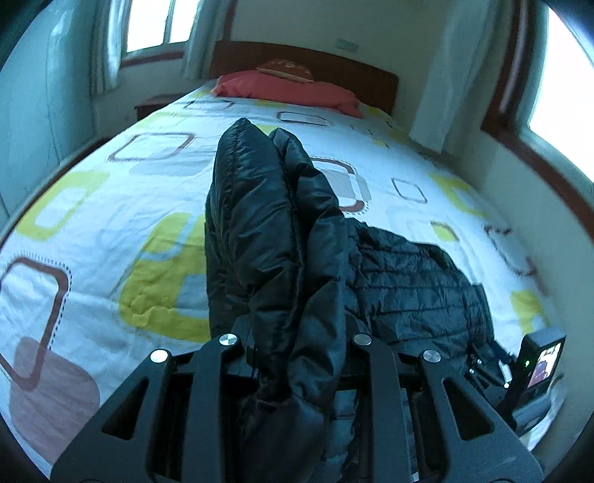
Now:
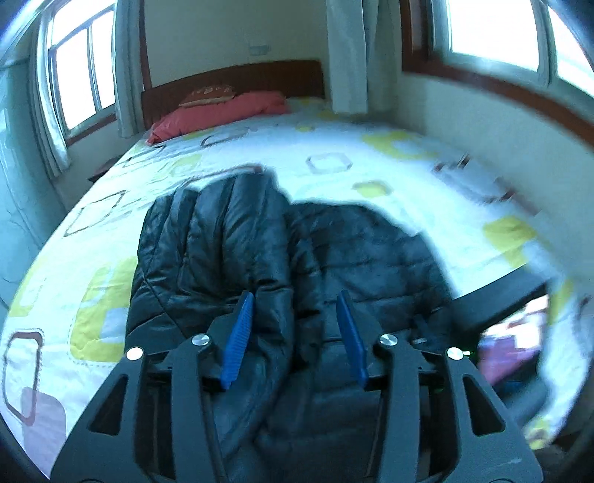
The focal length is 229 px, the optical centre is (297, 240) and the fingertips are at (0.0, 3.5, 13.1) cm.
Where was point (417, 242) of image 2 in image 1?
[475, 289]
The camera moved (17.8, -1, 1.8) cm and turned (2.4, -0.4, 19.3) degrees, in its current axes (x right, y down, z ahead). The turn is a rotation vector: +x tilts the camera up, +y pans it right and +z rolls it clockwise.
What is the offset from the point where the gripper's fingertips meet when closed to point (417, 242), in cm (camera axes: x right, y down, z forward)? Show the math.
In image 1: (475, 289)
Lens distortion: too large to triangulate
Estimated depth ≈ 27.1 cm
Right of the camera ≈ 15.7 cm
Down from the camera ≈ 0.4 cm
From the fingertips = (right, down, depth) − fingertips = (15.7, 0.4, 27.1) − (0.0, 3.5, 13.1) = (15.7, -3.1, 14.0) cm
Between the fingers? no
